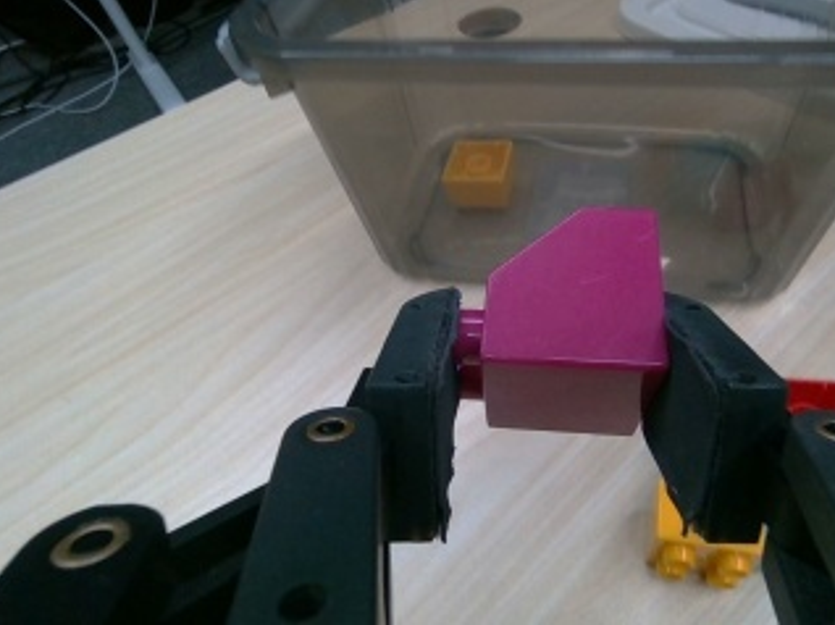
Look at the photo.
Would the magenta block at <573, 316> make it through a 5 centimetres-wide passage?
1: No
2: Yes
2
